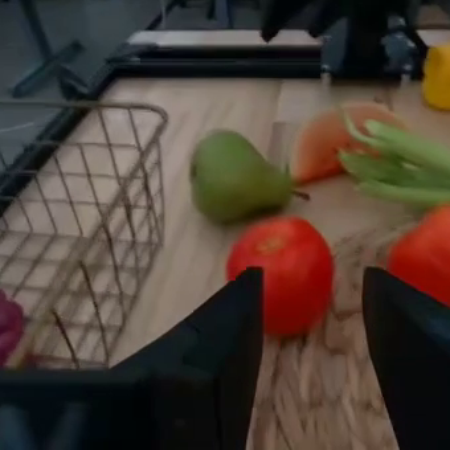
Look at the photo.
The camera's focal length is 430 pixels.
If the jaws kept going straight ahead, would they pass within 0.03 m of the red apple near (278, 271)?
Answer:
Nope
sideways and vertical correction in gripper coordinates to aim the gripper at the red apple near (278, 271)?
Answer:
0.012 m to the left, 0.065 m down
